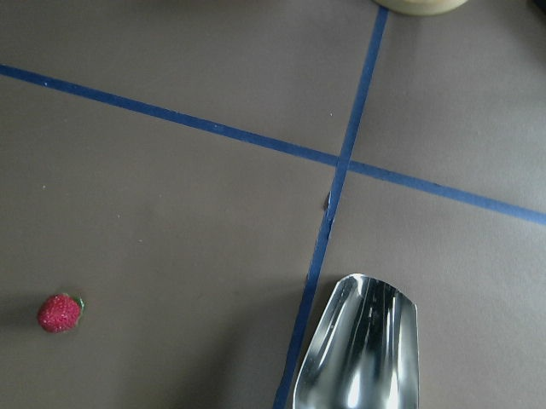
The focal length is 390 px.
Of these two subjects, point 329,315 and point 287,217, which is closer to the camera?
point 329,315

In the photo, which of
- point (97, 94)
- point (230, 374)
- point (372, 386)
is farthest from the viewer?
point (97, 94)

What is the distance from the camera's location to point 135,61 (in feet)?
1.213

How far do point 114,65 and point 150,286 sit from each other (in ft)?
0.683

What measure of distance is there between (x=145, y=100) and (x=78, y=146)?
74mm

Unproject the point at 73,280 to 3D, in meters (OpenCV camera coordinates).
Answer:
(-0.176, 0.068, 0.347)

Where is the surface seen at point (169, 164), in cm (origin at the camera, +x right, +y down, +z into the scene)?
(-9.5, -3.6, 36.0)

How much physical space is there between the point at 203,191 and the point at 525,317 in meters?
0.307

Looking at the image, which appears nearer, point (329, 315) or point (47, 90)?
point (329, 315)

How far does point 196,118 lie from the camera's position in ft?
1.196

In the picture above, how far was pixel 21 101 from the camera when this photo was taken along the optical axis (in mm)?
365

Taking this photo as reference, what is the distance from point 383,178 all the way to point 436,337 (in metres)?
0.148

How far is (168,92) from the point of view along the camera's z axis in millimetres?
367

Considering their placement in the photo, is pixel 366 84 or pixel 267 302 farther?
pixel 366 84

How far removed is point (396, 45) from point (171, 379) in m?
0.366

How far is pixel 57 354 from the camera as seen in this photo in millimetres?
339

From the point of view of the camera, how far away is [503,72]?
37.2 cm

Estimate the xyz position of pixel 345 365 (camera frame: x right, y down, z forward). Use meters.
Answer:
(0.058, 0.132, 0.320)

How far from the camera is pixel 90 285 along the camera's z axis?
0.346 meters

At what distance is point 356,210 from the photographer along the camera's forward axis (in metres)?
0.356

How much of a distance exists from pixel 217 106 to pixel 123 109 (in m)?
0.087

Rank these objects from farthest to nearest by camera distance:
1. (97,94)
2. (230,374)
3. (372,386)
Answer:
(97,94) > (230,374) > (372,386)

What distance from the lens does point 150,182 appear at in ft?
1.172
